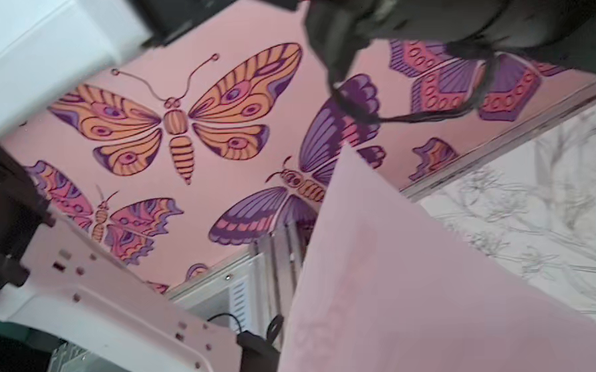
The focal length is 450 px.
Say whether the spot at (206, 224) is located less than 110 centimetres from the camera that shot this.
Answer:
yes
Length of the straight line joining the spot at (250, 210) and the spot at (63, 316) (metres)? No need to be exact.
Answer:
~0.42 metres
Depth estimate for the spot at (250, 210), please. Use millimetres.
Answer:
~696 millimetres
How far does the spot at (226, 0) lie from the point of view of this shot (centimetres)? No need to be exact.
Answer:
~16 centimetres
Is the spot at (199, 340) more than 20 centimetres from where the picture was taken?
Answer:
yes
